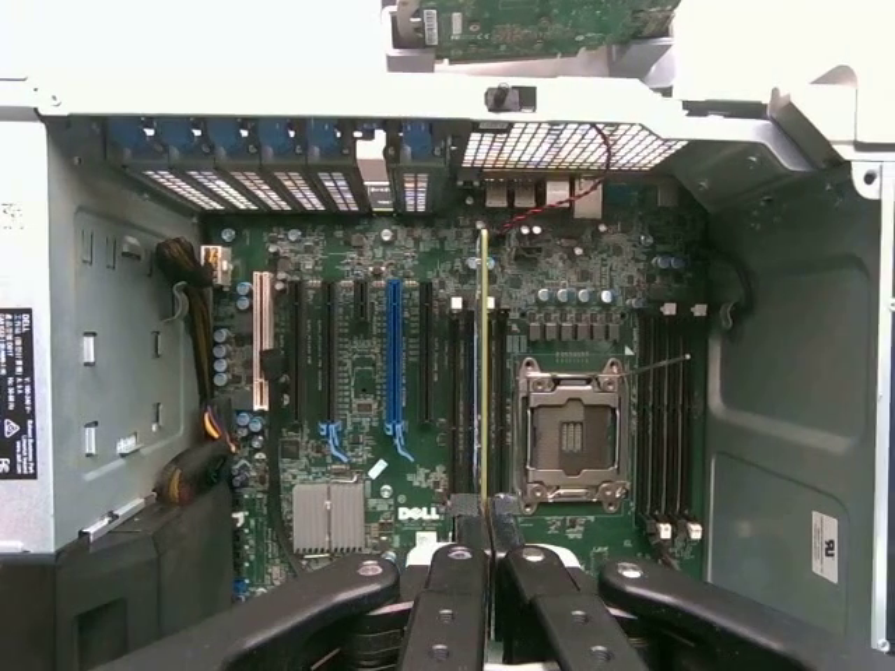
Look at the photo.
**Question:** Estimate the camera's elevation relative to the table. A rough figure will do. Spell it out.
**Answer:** Thirty-six centimetres.

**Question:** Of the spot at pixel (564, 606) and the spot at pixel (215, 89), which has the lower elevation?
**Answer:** The spot at pixel (215, 89).

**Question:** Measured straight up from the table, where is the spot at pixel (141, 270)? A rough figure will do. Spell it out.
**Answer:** Eight centimetres.

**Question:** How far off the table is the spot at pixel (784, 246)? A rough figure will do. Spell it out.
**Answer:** Eight centimetres.

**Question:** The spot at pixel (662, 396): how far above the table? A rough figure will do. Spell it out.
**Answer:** Zero centimetres.

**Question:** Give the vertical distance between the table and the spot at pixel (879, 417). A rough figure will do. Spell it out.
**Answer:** Fifteen centimetres.

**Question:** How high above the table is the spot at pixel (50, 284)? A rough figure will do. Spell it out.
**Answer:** Fourteen centimetres.

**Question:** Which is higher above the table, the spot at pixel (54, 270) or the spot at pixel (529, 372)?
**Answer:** The spot at pixel (54, 270).

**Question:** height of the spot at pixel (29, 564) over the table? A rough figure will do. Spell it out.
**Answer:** Fourteen centimetres.

